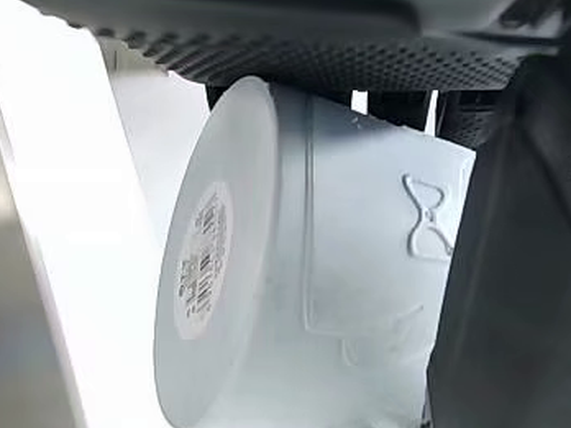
Camera distance of the cup near column 299, row 289?
=> around 72 mm
In three-dimensional space, how far apart are the cup near column 299, row 289 and the spot at column 333, row 245?
=> around 8 mm
Which of the spot at column 163, row 348 and the spot at column 401, row 194 is the camera farther from?
=> the spot at column 163, row 348
quick q: the spot at column 333, row 245 under 100 mm from the cam? Answer yes or no.
=> yes
Looking at this photo, is the spot at column 476, row 386 farther from the camera than the spot at column 427, row 220? Answer yes or no.
=> no
